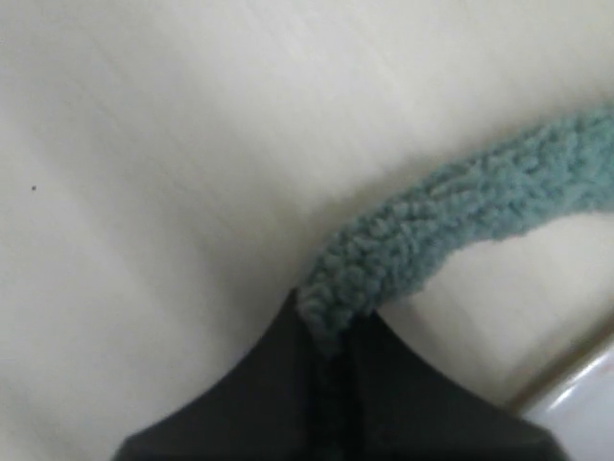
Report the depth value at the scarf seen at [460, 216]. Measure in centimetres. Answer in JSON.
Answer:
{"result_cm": 10.9}
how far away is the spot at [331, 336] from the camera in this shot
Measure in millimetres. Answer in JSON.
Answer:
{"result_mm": 106}
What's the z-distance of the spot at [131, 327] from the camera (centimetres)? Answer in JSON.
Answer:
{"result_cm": 12.2}
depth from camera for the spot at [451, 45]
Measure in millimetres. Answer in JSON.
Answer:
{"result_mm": 112}
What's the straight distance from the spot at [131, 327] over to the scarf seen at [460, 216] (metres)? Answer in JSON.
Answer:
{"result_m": 0.086}
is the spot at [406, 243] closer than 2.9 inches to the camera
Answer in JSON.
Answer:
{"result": false}
